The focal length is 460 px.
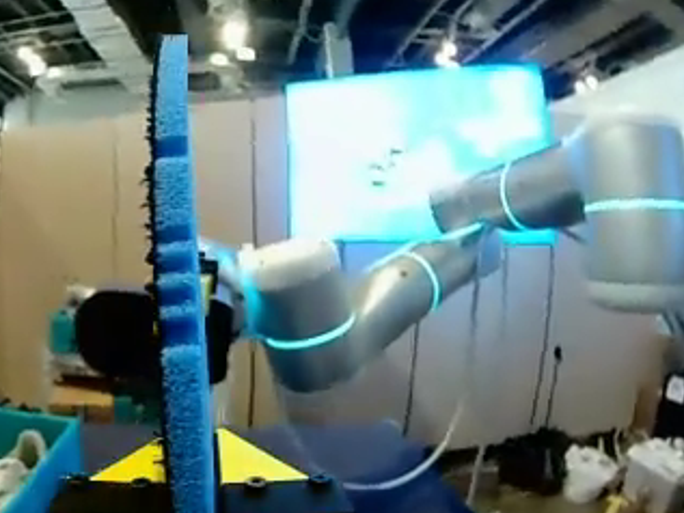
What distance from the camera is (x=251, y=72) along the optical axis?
6664 mm

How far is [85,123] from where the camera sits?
7.215 ft

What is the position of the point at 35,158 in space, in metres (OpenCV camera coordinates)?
(-1.749, -0.599, 2.180)

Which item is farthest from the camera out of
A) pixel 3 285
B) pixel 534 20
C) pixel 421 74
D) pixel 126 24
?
pixel 534 20

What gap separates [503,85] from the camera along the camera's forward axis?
1.541m

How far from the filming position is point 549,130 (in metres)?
1.527

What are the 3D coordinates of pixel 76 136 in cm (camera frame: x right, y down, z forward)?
(-146.3, -70.1, 219.9)

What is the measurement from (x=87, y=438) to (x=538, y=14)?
6953 mm

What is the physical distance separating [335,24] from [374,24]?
0.579 metres

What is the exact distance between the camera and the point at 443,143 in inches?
64.54

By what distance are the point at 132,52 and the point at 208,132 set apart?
4812mm

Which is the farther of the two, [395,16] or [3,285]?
[395,16]

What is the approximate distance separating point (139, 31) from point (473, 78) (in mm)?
5823

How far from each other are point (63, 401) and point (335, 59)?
5751 mm

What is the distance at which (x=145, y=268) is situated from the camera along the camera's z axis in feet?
7.344

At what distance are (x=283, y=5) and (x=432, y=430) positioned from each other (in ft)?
18.656

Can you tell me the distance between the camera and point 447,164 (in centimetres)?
164.5

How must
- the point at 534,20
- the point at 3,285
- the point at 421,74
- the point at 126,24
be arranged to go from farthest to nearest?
1. the point at 534,20
2. the point at 126,24
3. the point at 3,285
4. the point at 421,74

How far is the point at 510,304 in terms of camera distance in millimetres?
2292

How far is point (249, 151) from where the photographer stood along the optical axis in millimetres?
2226

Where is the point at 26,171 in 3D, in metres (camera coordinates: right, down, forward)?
(-1.810, -0.524, 2.176)

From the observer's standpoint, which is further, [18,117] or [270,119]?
[18,117]

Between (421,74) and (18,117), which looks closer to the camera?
(421,74)
